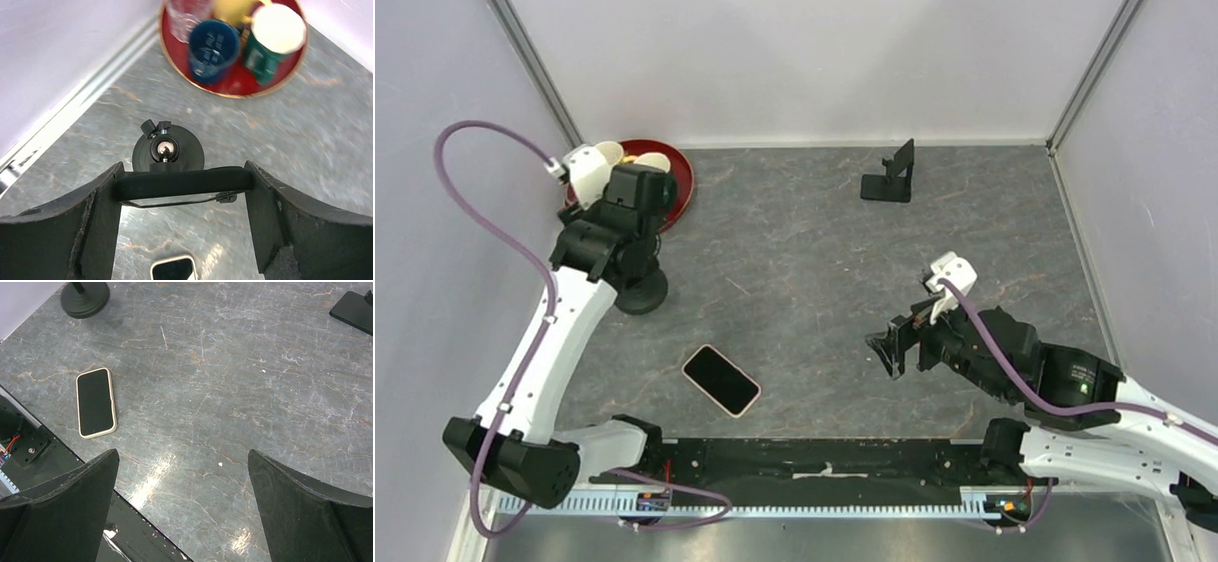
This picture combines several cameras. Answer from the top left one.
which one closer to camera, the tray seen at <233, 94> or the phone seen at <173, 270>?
Looks like the phone.
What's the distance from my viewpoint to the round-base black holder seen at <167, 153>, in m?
Looks like 0.244 m.
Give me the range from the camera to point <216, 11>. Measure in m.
Point <216, 11> sits about 0.426 m away.
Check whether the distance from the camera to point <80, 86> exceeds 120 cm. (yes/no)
no
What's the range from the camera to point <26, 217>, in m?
I'd estimate 0.067 m.
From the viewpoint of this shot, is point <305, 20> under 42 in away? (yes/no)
yes
